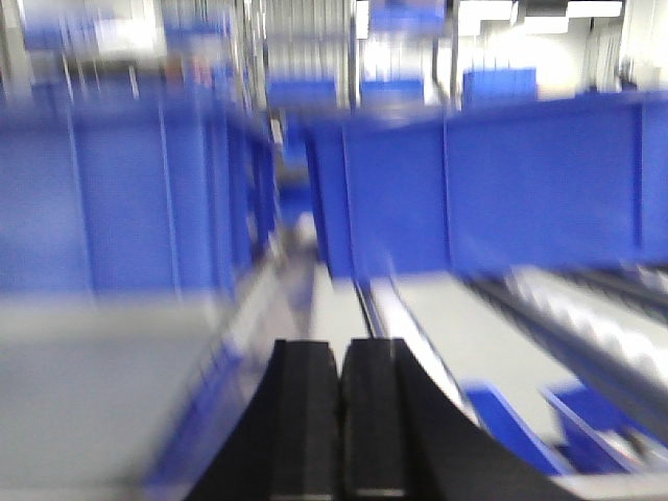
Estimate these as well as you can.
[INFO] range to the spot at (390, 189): 51.6 cm
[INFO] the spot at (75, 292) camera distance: 39.3 cm
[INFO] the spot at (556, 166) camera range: 51.9 cm
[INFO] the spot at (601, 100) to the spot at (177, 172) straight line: 40.0 cm
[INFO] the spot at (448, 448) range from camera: 7.5 cm
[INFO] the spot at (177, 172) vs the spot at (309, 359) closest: the spot at (309, 359)
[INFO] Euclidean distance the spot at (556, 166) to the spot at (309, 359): 48.4 cm
